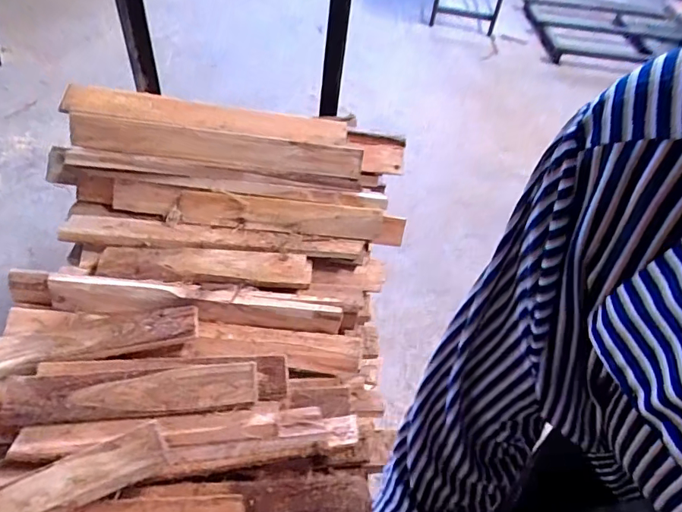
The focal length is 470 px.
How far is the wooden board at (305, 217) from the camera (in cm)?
78.8
